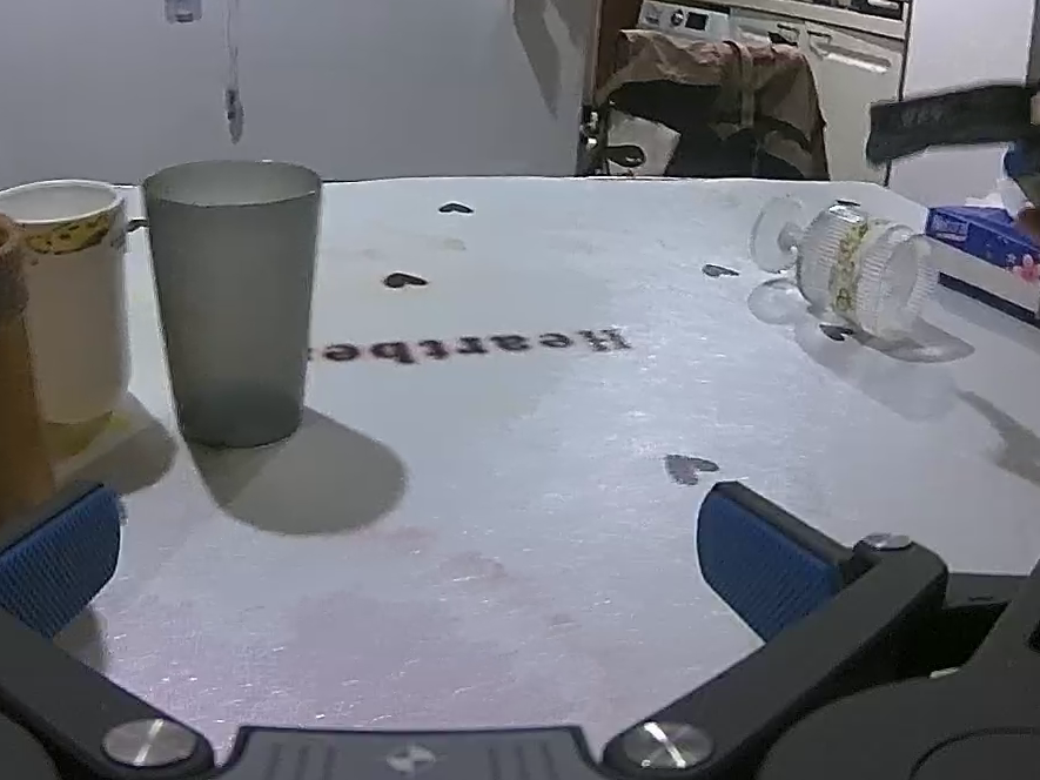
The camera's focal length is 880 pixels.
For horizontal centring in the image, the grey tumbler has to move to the right.
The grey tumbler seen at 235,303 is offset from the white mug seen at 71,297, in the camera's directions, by 0.072 meters to the right, 0.002 meters down and 0.001 meters forward.
